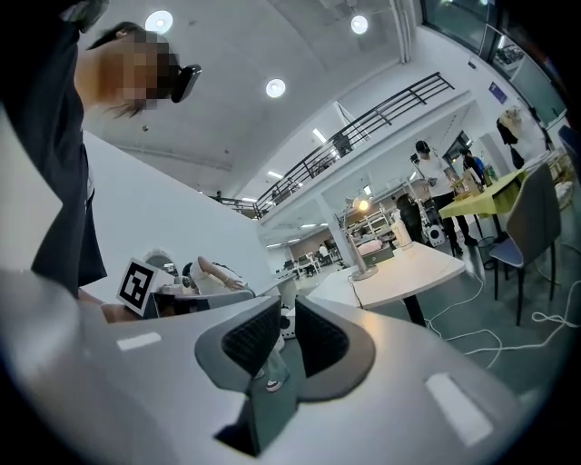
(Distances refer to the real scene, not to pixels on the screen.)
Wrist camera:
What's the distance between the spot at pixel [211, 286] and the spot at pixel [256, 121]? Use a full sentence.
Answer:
The straight-line distance between the spot at pixel [211, 286] and the spot at pixel [256, 121] is 481 centimetres.
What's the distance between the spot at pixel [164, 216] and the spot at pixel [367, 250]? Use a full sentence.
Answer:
The straight-line distance between the spot at pixel [164, 216] and the spot at pixel [367, 250] is 219 centimetres.
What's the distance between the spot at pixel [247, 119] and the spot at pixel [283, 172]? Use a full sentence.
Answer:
The straight-line distance between the spot at pixel [247, 119] and the spot at pixel [283, 172] is 310 centimetres.
